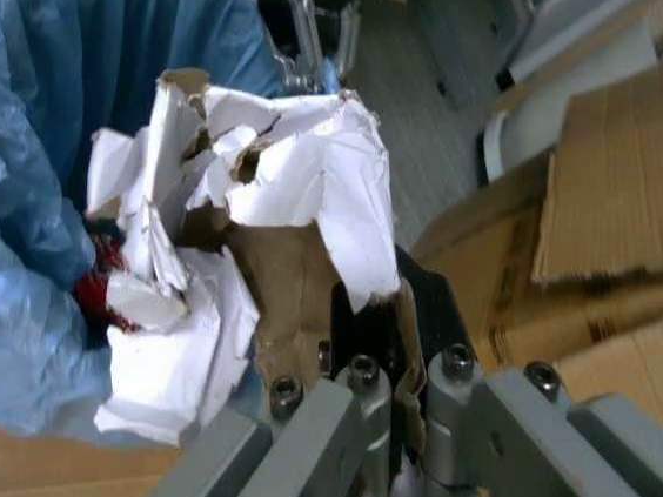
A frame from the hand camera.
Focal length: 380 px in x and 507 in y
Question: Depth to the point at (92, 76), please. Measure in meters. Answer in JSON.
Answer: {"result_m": 0.254}

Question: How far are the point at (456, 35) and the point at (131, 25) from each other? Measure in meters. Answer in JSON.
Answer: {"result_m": 1.324}

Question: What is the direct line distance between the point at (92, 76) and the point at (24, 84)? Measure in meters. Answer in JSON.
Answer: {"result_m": 0.050}

